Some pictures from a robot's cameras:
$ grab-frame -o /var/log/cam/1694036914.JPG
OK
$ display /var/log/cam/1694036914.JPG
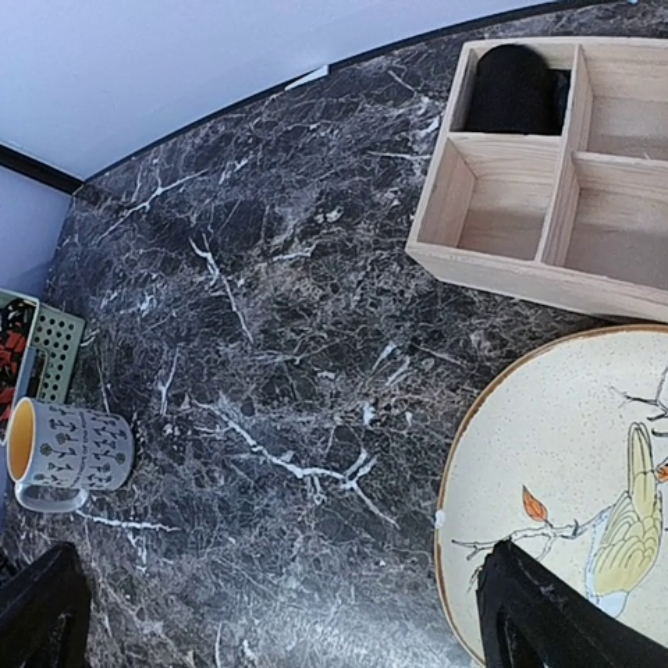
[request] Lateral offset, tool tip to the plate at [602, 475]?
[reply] 163 mm right, roughly.
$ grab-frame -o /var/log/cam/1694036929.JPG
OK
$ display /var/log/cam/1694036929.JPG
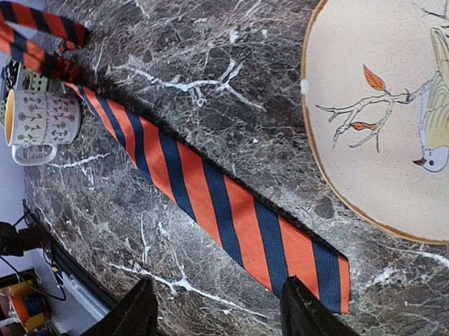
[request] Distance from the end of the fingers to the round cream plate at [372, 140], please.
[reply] Around 135 mm to the round cream plate at [372, 140].
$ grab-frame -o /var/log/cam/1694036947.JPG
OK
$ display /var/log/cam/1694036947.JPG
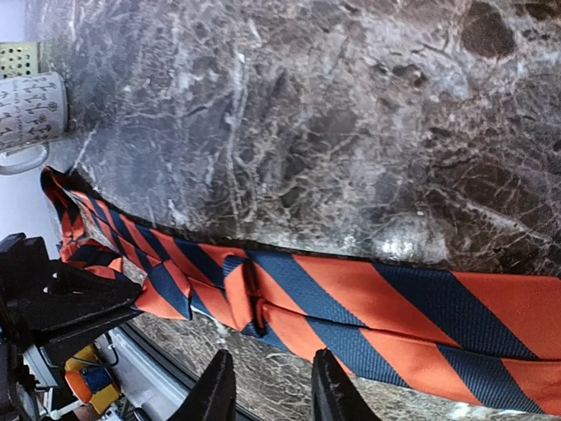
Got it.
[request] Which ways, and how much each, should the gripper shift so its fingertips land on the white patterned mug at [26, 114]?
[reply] Should be 265 mm left, 79 mm up and 194 mm forward.
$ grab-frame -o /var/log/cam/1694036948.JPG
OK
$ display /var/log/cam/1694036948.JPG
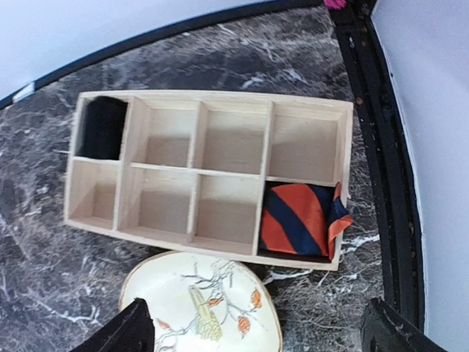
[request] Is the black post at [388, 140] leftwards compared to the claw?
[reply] No.
